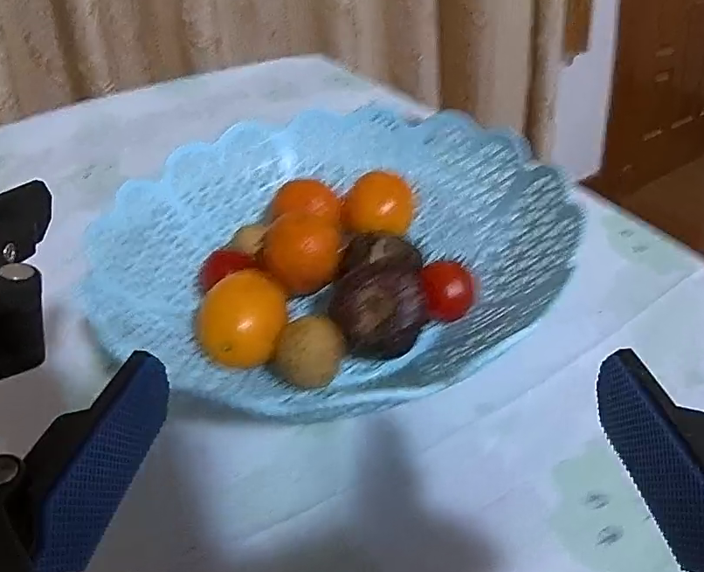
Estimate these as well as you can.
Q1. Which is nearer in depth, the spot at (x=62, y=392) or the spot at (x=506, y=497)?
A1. The spot at (x=506, y=497)

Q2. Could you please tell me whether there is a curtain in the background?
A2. Yes, there is.

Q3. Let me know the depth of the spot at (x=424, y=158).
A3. ~12 inches

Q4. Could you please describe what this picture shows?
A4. A light blue lattice basket holding orange, red, tan and dark purple-brown round produce sits on a pale tablecloth, with gripper fingers visible at the edges of the view.

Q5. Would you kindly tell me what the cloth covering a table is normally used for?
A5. It is normally used to protect and decorate the table's surface.

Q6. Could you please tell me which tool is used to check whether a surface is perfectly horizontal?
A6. A spirit level.

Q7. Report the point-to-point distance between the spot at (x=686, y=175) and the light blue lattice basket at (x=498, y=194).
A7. ~80 inches

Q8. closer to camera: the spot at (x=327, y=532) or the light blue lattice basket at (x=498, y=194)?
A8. The spot at (x=327, y=532)

